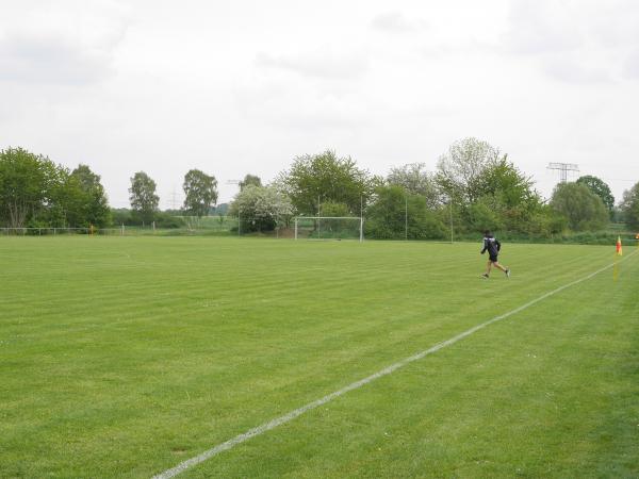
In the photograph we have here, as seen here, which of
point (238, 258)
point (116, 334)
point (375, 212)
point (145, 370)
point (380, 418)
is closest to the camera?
point (380, 418)

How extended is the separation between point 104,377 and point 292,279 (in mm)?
13897

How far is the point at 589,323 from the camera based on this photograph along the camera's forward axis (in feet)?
43.1

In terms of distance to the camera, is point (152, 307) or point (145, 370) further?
point (152, 307)

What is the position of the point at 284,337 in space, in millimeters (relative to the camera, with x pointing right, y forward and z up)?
(-585, 10906, -1665)

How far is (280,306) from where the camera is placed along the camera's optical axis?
48.9ft

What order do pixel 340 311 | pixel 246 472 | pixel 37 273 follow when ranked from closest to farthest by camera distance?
1. pixel 246 472
2. pixel 340 311
3. pixel 37 273

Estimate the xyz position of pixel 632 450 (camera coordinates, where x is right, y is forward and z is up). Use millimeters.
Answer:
(2751, 5680, -1860)

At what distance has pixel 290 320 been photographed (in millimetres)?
12688

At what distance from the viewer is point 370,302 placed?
1584 centimetres

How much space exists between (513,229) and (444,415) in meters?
73.7

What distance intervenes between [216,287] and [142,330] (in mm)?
7247

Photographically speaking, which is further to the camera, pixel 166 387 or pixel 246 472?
pixel 166 387

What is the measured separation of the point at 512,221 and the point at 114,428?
7566 centimetres

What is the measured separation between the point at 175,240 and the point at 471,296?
4938 cm

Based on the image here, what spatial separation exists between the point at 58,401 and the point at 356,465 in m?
3.53

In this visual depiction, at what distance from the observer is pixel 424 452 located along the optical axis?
560 cm

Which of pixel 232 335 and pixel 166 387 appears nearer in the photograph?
pixel 166 387

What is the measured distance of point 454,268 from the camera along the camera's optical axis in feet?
91.7

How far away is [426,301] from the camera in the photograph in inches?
637

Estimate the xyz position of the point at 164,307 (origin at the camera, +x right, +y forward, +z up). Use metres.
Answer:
(-3.47, 14.46, -1.52)

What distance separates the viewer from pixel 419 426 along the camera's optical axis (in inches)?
249

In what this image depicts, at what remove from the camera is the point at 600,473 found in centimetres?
518
